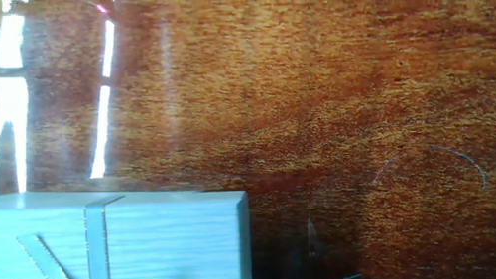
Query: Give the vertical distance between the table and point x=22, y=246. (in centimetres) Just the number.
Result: 9.1
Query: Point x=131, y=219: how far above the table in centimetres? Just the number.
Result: 7.6
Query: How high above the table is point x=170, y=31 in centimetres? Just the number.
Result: 0.0
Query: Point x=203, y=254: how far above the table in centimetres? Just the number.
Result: 6.7
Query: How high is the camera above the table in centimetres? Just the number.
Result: 27.8
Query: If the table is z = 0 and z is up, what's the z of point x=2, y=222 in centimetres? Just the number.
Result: 9.3
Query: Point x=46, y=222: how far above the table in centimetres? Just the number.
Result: 8.7
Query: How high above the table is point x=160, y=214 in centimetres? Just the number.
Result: 7.2
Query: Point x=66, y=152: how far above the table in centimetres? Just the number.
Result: 0.0
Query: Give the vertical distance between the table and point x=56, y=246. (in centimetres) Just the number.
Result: 8.6
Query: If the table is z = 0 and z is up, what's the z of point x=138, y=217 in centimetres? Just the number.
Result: 7.5
